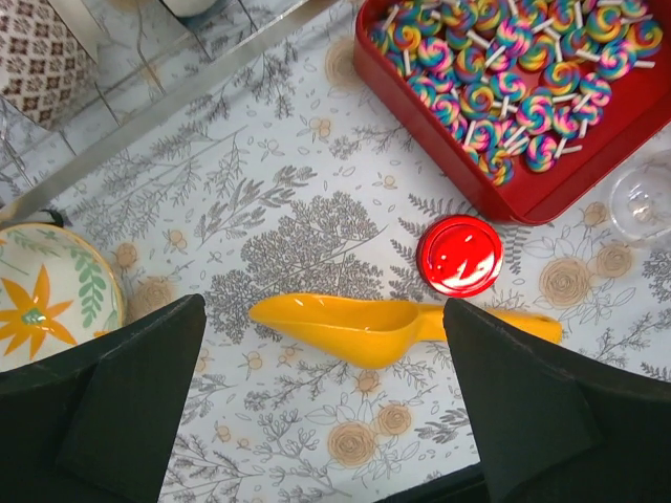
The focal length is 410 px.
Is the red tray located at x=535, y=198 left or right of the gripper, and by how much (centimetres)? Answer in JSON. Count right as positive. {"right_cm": 16.0}
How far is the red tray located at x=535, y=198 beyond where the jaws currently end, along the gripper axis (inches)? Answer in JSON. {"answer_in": 6.0}
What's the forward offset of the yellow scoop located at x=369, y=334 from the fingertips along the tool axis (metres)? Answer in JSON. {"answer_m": 0.050}
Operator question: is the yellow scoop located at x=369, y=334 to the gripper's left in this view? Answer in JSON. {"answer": false}
